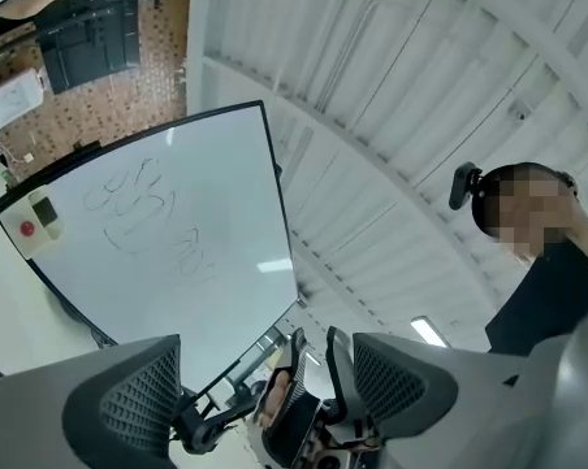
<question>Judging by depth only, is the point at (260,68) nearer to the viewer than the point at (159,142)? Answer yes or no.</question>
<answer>No.</answer>
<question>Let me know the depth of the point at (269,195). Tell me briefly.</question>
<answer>Looks like 84 centimeters.</answer>
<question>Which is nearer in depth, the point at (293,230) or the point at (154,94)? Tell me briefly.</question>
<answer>The point at (154,94), it seems.</answer>
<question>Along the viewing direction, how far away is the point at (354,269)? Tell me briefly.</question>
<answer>Roughly 266 centimeters from the viewpoint.</answer>
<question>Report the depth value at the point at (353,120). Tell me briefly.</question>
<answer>Depth: 161 centimeters.</answer>
